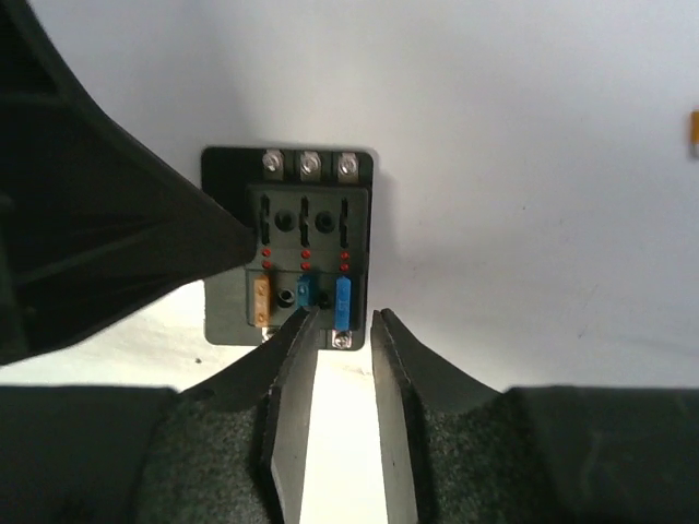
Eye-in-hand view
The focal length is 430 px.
Q: does pixel (559, 78) sit further than 30 centimeters away from the lens
Write 1 for yes and 0 for no.
A: 0
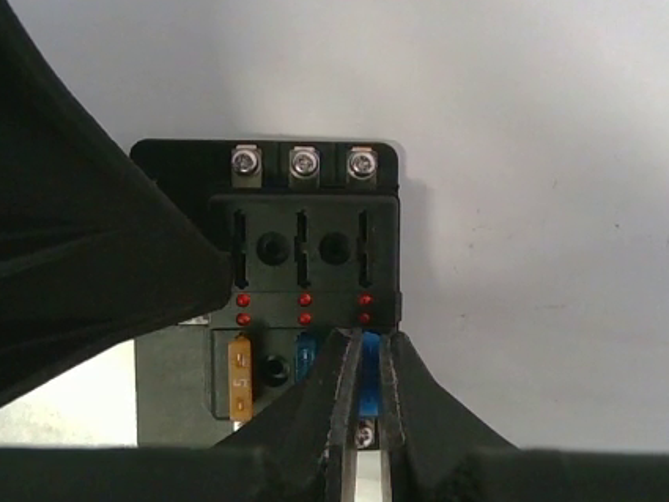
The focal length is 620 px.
Q: does pixel (542, 112) sit further than 24 centimeters away from the lens
Write 1 for yes and 0 for no.
A: 0
